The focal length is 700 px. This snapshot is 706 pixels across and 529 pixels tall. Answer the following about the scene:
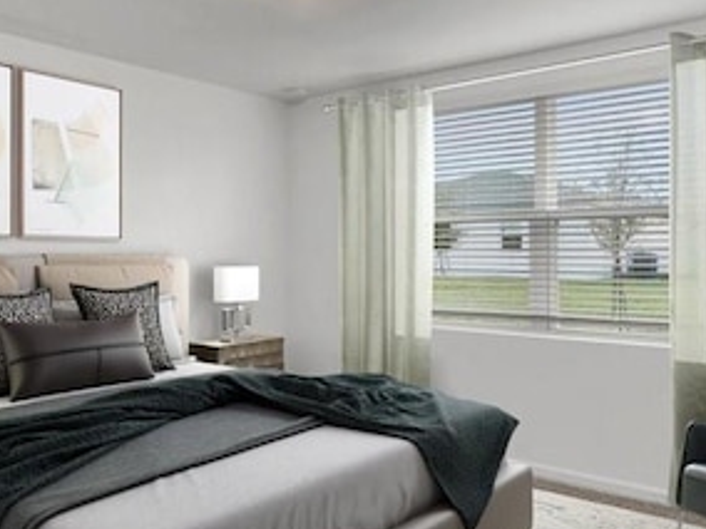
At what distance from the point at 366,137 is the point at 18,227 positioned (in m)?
2.34

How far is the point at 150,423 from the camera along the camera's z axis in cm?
229

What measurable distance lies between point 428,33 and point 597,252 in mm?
1566

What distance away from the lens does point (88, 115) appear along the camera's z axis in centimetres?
385

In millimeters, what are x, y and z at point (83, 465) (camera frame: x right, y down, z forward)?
(-774, 574, 1895)

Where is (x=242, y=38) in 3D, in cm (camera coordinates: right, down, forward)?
(-62, -123, 372)

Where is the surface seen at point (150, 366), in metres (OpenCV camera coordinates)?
(-0.99, 0.49, 3.24)

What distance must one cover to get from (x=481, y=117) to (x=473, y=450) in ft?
8.31

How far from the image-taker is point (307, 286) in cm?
524

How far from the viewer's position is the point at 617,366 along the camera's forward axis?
13.1ft

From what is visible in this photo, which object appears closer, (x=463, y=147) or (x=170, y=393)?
(x=170, y=393)

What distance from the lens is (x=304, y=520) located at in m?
1.88

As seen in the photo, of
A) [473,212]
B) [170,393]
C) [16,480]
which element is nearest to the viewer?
[16,480]

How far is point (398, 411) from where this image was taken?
267 centimetres

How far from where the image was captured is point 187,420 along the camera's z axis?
243 centimetres

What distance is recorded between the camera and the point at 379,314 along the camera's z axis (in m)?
4.67

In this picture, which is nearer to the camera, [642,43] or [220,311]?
[642,43]

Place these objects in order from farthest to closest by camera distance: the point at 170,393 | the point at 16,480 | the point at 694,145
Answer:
the point at 694,145 > the point at 170,393 > the point at 16,480

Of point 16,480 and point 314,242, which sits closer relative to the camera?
point 16,480

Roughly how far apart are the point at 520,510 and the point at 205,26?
269 centimetres

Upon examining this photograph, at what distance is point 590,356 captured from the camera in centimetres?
406

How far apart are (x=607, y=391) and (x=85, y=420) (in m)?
2.88

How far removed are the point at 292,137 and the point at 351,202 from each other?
88cm
